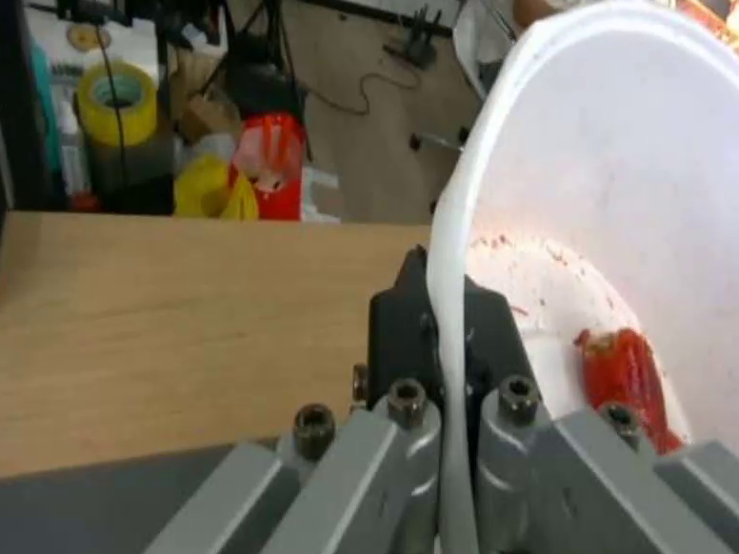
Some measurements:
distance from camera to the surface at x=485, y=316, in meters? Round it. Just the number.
0.12
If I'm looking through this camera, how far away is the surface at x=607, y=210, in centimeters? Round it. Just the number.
21
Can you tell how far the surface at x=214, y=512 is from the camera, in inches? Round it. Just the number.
3
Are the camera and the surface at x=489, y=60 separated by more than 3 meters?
No.
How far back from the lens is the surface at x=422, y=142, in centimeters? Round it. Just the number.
232
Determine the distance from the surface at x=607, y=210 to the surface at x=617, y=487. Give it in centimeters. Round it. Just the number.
17
